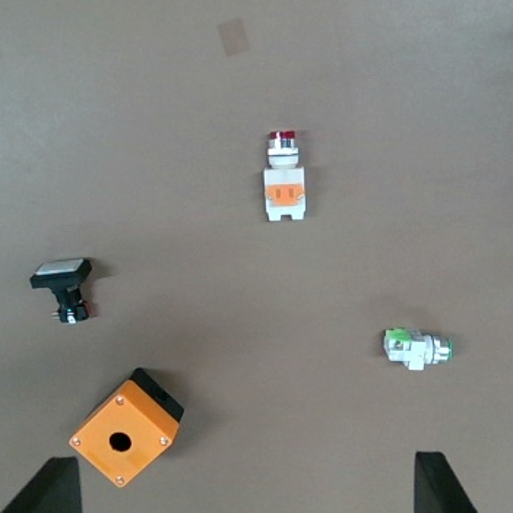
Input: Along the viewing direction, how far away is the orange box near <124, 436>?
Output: About 562 mm.
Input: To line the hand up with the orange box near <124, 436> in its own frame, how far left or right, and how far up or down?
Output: 151 mm left, then 154 mm down.
